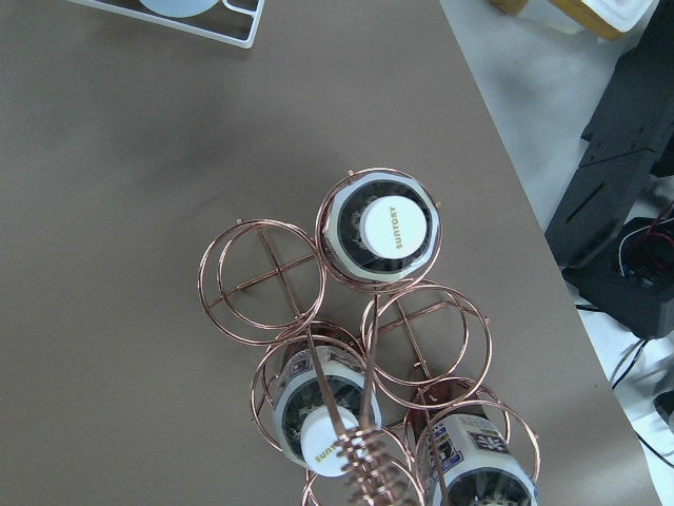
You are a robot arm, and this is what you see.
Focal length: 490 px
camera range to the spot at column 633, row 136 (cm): 43.5
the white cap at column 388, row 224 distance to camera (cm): 26.7
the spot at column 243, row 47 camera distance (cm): 43.9
